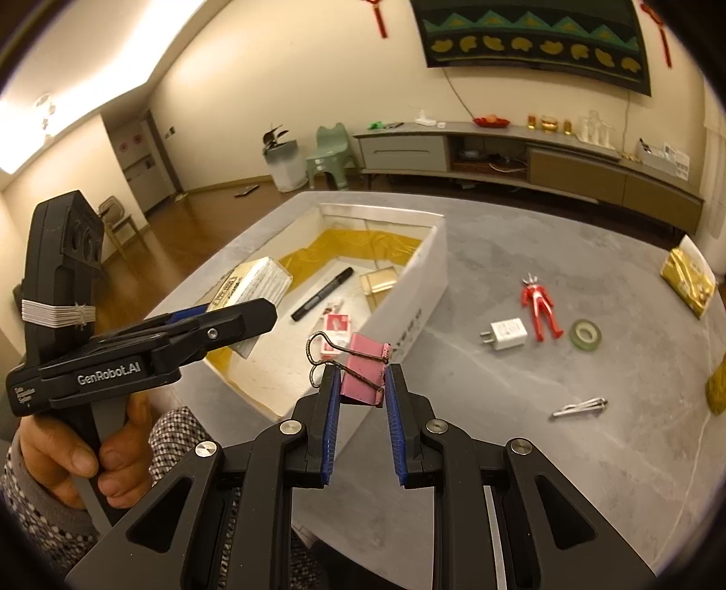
Give me the depth of the white charger plug seen at <506, 335>.
A: 30.0 cm
B: 72.9 cm
C: 46.7 cm
Answer:
A
Which is closer to the camera if you compare the pink binder clip seen at <365, 374> and pixel <397, 348>?
A: pixel <397, 348>
B: the pink binder clip seen at <365, 374>
Answer:
B
How far does the camera sit from the metal nail clipper seen at <580, 407>?
A: 15.2 cm
B: 22.2 cm
Answer:
B
Between pixel <429, 118> and the green tape roll seen at <586, 335>, how far is it?
A: 84.2 cm
B: 184.4 cm
C: 38.4 cm
Answer:
B
From the camera's point of view, is the green tape roll seen at <586, 335> more than 20 cm away?
A: Yes
B: No
Answer:
A
Which is further into the scene, pixel <332, 182> or pixel <429, 118>?
A: pixel <429, 118>
B: pixel <332, 182>
Answer:
B
Is pixel <348, 511> in excess of 40 cm from the lens?
A: Yes
B: No
Answer:
B
